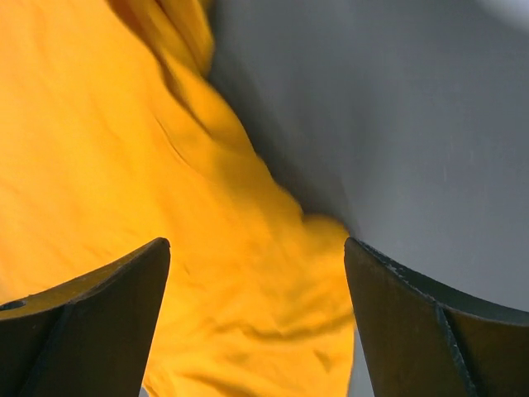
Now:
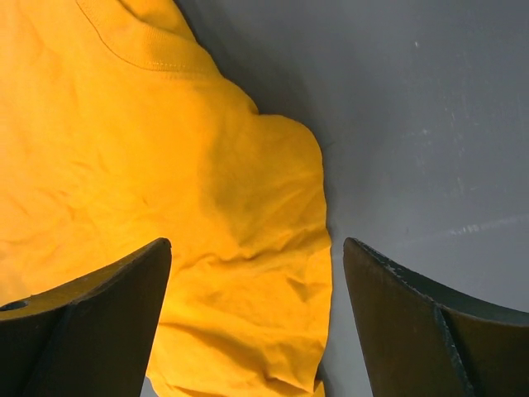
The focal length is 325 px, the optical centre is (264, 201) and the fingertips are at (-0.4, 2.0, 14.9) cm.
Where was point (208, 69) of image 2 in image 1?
[262, 175]
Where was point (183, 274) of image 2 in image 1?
[217, 337]
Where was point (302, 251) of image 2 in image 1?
[331, 333]
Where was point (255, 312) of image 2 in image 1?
[281, 375]
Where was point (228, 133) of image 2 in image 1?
[276, 231]
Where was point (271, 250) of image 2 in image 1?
[305, 332]
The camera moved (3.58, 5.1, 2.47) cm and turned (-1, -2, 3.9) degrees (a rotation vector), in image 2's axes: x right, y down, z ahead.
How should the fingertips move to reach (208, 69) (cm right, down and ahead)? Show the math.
Same point in image 1: (262, 175)
Lens distortion: small
Without the rotation = (262, 175) rotated by (1, 2, -3.9) degrees = (271, 169)
Disparity in y = 169 - 69 = 100 px
Pixels from centre = 169 - 201 = -32 px
Depth = (focal length * move down - pixels from centre * move ahead) / disparity = (325 * 5.1 - (-32) * 2.47) / 100 = (1657.5 - (-79.04)) / 100 = 1736.54 / 100 = 17.4 cm
Right of the camera = (x - centre x) * depth / focal length = (208 - 264) * 17.4 / 325 = -3.0 cm
Down from the camera = (y - centre y) * depth / focal length = (69 - 201) * 17.4 / 325 = -7.1 cm
From the fingertips = (right, down, depth) - fingertips = (-3.0, -7.1, 17.4) - (-0.4, 2.0, 14.9) = (-2.6, -9.1, 2.5) cm
If I closed now, would that point be between the fingertips? no
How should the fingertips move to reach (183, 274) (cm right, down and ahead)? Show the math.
Same point in image 1: (217, 337)
Lens distortion: small
Without the rotation = (217, 337) rotated by (1, 2, -3.9) degrees = (238, 332)
Disparity in y = 332 - 274 = 58 px
Pixels from centre = 332 - 201 = 131 px
Depth = (focal length * move down - pixels from centre * move ahead) / disparity = (325 * 5.1 - 131 * 2.47) / 58 = (1657.5 - 323.57) / 58 = 1333.93 / 58 = 23.0 cm
Right of the camera = (x - centre x) * depth / focal length = (183 - 264) * 23.0 / 325 = -5.7 cm
Down from the camera = (y - centre y) * depth / focal length = (274 - 201) * 23.0 / 325 = 5.2 cm
From the fingertips = (right, down, depth) - fingertips = (-5.7, 5.2, 23.0) - (-0.4, 2.0, 14.9) = (-5.3, 3.2, 8.1) cm
If I closed now, would that point be between the fingertips? no
